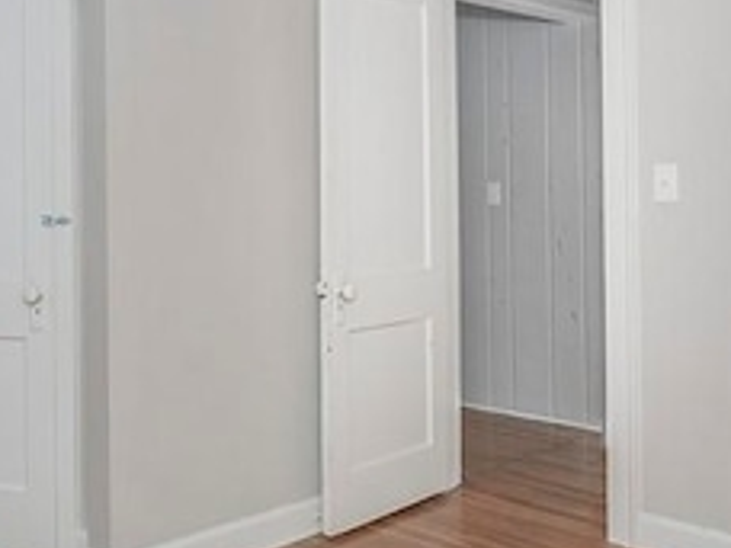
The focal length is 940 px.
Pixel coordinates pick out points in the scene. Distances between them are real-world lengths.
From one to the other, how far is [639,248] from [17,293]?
7.17 feet

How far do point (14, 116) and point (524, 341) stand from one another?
3.55 meters

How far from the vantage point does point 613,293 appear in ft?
11.7

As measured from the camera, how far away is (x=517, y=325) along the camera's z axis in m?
5.80

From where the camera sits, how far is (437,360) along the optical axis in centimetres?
399

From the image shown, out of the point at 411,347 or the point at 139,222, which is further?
the point at 411,347

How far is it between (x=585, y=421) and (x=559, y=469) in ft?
3.21

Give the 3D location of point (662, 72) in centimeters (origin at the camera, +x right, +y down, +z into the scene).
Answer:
(99, -71, 342)

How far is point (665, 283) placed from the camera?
136 inches

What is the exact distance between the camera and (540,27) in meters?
5.56

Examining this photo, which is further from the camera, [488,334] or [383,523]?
[488,334]

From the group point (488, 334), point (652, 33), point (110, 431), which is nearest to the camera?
point (110, 431)

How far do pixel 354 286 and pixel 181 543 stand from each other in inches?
43.6

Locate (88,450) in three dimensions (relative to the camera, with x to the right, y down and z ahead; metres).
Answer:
(-0.92, 0.57, 3.00)

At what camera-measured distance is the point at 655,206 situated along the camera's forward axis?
347 cm

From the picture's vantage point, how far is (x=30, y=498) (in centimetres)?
315

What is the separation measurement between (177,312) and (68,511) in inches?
30.4

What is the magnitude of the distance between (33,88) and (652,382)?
2375mm

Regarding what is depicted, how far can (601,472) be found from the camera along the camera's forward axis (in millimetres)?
4573

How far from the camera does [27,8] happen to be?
3.03 metres

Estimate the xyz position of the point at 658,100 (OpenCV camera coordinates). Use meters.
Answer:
(0.98, -0.61, 3.43)

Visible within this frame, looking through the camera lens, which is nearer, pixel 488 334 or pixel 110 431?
pixel 110 431

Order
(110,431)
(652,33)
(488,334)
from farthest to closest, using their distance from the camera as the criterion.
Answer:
(488,334)
(652,33)
(110,431)
